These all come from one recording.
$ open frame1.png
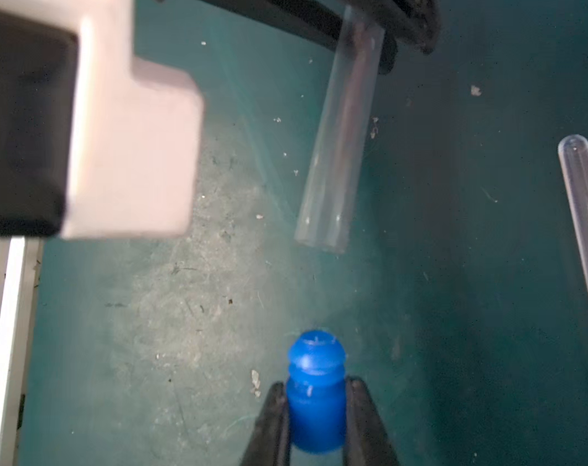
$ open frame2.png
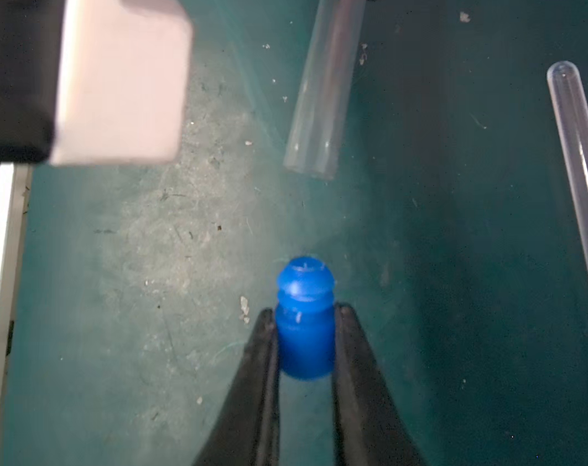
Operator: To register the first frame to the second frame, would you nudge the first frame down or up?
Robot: Up.
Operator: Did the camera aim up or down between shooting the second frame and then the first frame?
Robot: Up.
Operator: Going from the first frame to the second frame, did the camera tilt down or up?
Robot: Down.
